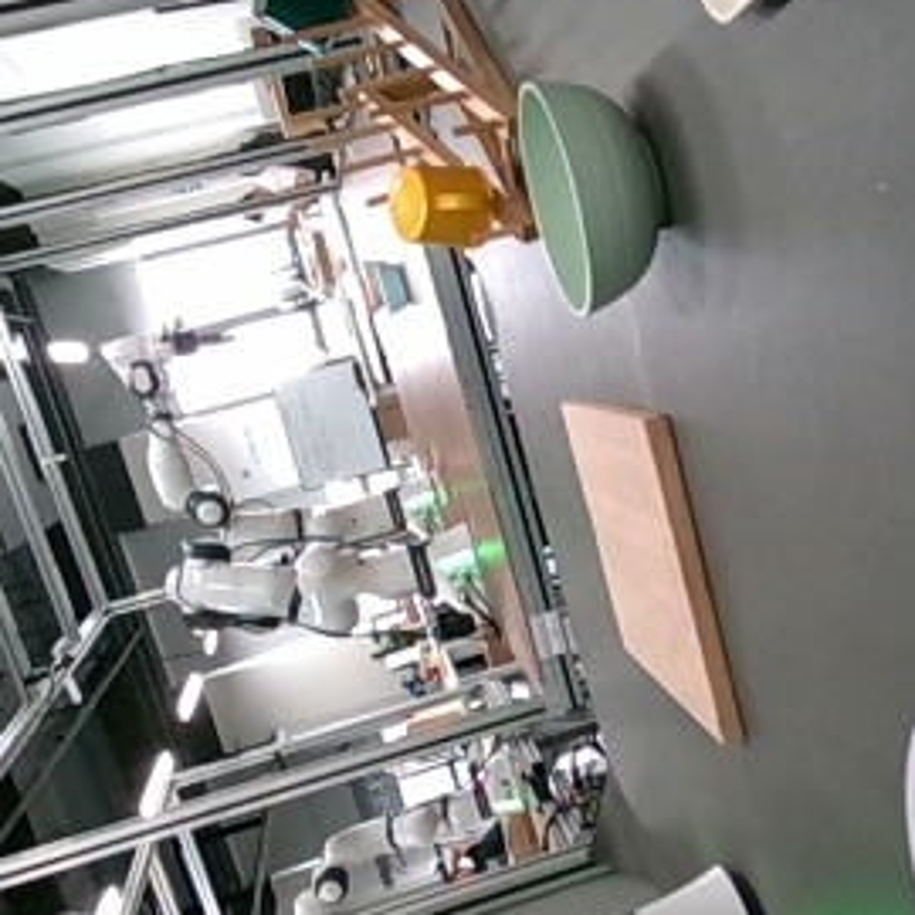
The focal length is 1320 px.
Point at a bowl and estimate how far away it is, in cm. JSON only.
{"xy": [591, 160], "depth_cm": 69.7}
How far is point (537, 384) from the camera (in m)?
1.38
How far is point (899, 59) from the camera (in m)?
0.43
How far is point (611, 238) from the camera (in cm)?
71.2
